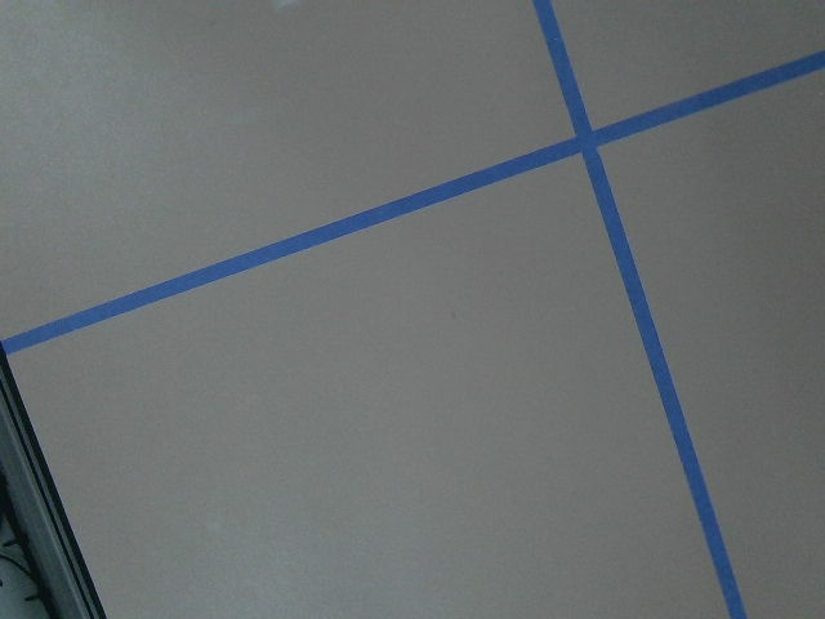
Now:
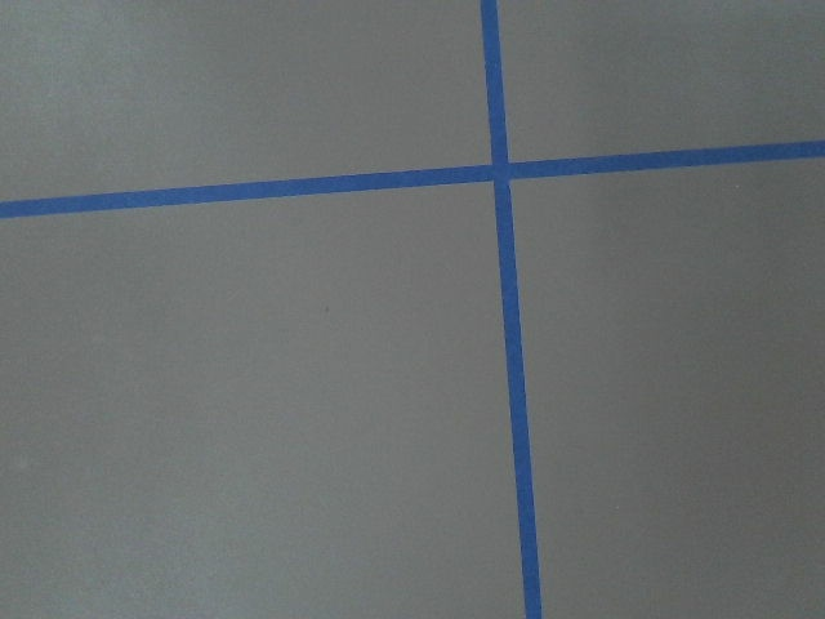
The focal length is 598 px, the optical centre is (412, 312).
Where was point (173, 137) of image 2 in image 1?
[267, 192]
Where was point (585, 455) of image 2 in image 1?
[732, 389]
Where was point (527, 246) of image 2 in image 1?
[630, 206]
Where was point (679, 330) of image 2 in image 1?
[797, 248]
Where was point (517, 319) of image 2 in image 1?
[637, 278]
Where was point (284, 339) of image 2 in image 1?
[421, 354]
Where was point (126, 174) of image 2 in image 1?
[234, 239]
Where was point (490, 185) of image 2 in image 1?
[579, 157]
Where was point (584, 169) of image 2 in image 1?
[668, 116]
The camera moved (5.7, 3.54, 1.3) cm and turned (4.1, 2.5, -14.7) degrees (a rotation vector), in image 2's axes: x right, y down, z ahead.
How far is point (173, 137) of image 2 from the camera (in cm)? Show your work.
Same point in image 1: (267, 192)
Lens distortion: small
With the camera's turn undone = (267, 192) rotated by (-4.1, -2.5, 14.7) degrees = (271, 199)
Parallax in x = 271 - 173 = 98 px
Pixels from centre = 271 - 412 = -141 px
Depth = (focal length * move right - pixels from centre * move ahead) / parallax = (598 * 5.7 - (-141) * 1.3) / 98 = (3408.6 - (-183.3)) / 98 = 3591.9 / 98 = 36.7 cm
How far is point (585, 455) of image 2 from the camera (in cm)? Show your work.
Same point in image 1: (732, 389)
Lens distortion: small
With the camera's turn undone = (732, 389) rotated by (-4.1, -2.5, 14.7) degrees = (669, 506)
Parallax in x = 669 - 585 = 84 px
Pixels from centre = 669 - 412 = 257 px
Depth = (focal length * move right - pixels from centre * move ahead) / parallax = (598 * 5.7 - 257 * 1.3) / 84 = (3408.6 - 334.1) / 84 = 3074.5 / 84 = 36.6 cm
